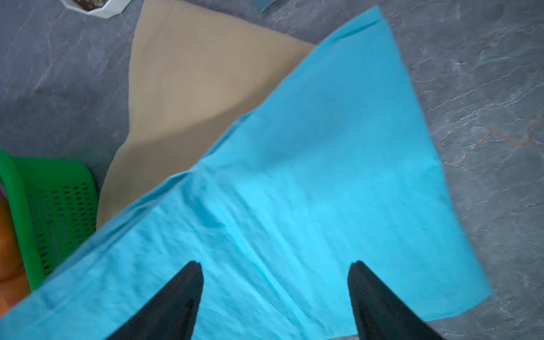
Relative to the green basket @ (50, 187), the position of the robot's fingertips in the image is lower.
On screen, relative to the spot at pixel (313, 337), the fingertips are higher.
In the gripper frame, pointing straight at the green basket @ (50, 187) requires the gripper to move down.
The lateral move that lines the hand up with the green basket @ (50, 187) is 11.0 in to the left.
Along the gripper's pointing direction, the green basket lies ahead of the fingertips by 5.4 in.
